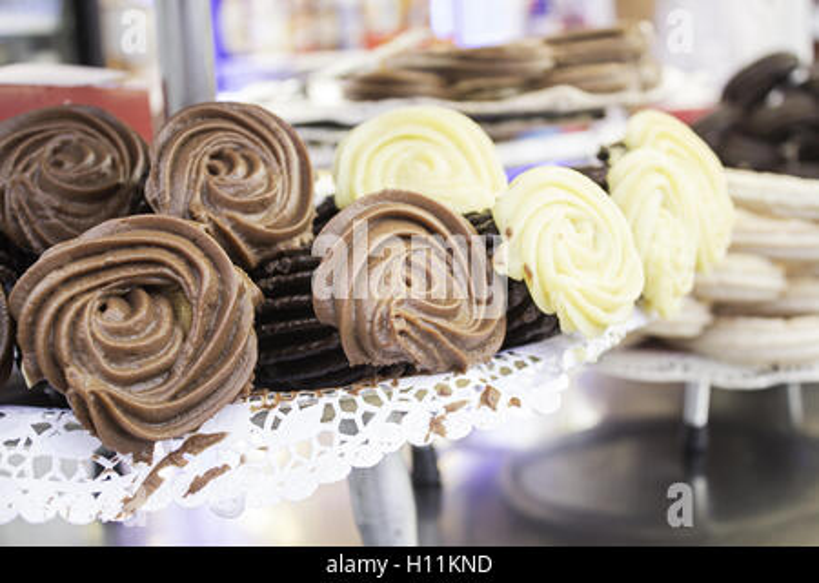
20 centimetres: is the rosette shaped pastry at <139, 328> wider than that?
=> no
I'd like the distance from the camera to the rosette shaped pastry at <139, 328>.
=> 46.6 centimetres or so.
Give me the range from the camera to the white cream swirl pastry at <421, 159>.
=> Roughly 55.8 centimetres from the viewpoint.
